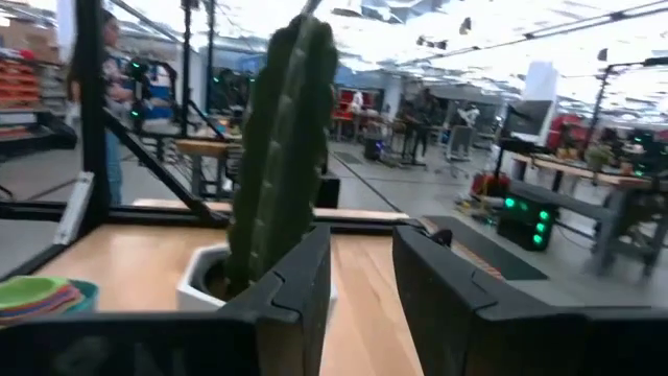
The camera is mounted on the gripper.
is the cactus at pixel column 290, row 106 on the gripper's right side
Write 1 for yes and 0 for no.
0
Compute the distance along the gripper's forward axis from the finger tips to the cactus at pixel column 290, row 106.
approximately 14.5 centimetres
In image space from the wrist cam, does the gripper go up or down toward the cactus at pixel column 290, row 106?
up
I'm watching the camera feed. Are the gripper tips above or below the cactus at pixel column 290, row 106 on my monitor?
below
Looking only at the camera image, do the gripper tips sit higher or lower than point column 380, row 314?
higher
